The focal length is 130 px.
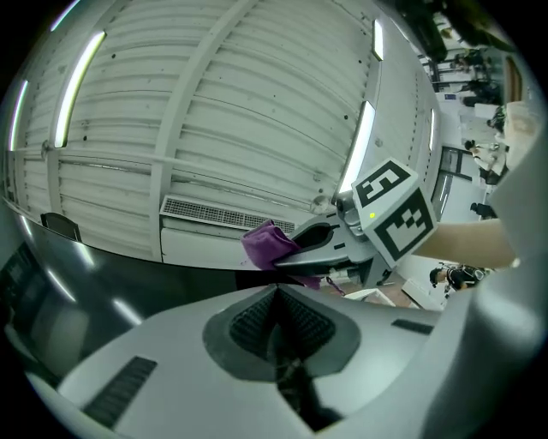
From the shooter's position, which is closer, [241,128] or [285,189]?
[241,128]

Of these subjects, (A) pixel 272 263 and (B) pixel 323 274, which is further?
(A) pixel 272 263

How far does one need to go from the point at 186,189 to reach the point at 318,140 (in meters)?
1.455

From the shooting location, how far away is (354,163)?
1.027 m

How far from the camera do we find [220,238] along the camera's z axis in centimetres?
107.1

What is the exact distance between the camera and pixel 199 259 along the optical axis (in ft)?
3.433

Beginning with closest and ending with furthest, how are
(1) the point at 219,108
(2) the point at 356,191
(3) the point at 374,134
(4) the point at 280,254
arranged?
(2) the point at 356,191 < (4) the point at 280,254 < (1) the point at 219,108 < (3) the point at 374,134

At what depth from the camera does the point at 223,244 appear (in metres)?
1.077

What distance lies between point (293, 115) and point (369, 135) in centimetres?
78.9

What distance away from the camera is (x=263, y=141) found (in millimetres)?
1111

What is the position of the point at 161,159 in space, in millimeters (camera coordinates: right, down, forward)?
(-837, -462, 725)

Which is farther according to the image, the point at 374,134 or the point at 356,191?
the point at 374,134

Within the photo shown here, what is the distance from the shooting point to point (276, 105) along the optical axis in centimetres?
99.2

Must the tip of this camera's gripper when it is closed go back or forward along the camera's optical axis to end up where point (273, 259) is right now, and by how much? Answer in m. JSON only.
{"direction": "forward", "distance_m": 0.065}

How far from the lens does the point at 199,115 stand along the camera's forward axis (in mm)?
851

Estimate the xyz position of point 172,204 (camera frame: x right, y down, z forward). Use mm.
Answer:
(-806, -132, 869)

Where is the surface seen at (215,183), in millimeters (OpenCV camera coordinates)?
(-556, -362, 1139)

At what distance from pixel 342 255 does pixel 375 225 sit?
5.2cm

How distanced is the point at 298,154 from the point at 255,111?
0.598m

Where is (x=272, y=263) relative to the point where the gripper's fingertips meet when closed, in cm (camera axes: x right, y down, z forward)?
(-1.0, 0.7, 6.6)

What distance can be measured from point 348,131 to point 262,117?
3.586 feet

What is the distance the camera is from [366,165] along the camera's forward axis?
1.576m

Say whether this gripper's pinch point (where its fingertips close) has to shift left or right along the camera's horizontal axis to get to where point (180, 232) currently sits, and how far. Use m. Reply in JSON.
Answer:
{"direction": "left", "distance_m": 0.787}

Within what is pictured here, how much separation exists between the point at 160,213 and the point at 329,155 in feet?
5.813

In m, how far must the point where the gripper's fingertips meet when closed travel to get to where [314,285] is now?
0.096

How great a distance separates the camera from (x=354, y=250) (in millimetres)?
116

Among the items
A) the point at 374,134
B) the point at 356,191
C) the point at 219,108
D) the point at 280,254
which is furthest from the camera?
the point at 374,134
